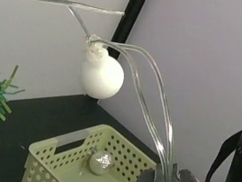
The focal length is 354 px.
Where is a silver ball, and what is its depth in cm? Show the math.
Pixel: (99, 160)
Opposite edges: (89, 167), (112, 156)
Size in pixels = sqrt((112 - 89)^2 + (167 - 156)^2) = 25 px
Physical size: about 4.8 cm
Distance = focal length * physical size / size in pixels = 354 * 4.8 / 25 = 68.0 cm
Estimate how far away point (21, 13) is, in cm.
72.5
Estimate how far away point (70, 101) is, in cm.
93.4
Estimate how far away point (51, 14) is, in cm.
78.7
